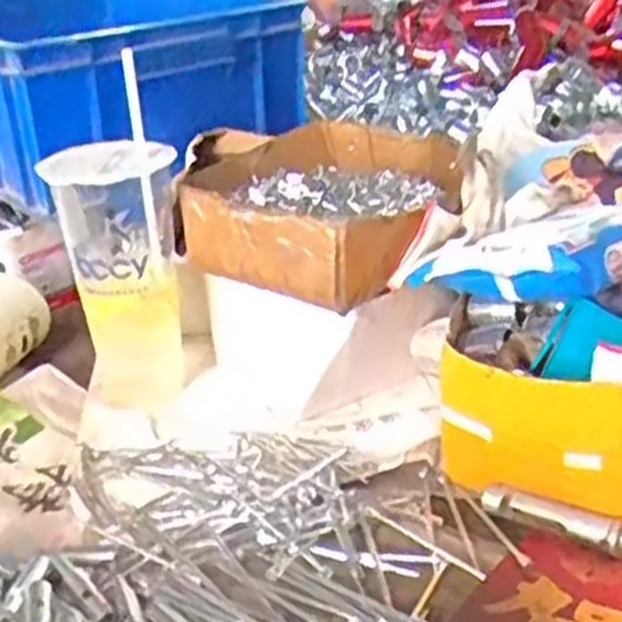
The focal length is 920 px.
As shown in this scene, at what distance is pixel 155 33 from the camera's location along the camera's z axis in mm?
820

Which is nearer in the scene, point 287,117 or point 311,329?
point 311,329

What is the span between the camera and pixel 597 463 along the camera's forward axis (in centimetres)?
46.5

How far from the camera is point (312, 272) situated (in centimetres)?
56.9

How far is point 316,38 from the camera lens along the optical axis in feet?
5.72

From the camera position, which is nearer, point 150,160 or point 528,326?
point 528,326

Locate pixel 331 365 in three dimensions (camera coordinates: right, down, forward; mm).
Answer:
(14, 37, 624)

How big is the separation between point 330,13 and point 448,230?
62.42 inches

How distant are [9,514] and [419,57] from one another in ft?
2.88

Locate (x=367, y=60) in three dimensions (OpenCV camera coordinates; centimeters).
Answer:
(8.3, -36.7, 135.0)

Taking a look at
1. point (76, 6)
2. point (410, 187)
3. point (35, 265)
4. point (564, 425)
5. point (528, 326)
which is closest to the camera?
point (564, 425)

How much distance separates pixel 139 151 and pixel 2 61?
192mm

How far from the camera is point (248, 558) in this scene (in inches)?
19.61

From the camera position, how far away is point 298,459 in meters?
0.58

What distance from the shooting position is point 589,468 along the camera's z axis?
469 mm

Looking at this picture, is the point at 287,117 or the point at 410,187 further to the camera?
the point at 287,117

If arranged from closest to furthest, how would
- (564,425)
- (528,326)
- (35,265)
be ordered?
(564,425), (528,326), (35,265)

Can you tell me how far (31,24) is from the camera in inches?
46.73

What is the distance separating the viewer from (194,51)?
33.20 inches

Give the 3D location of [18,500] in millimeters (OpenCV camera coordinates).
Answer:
(-183, 119, 584)

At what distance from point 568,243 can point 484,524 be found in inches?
6.40

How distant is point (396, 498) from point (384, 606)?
8.9 cm

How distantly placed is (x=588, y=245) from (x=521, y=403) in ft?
0.36
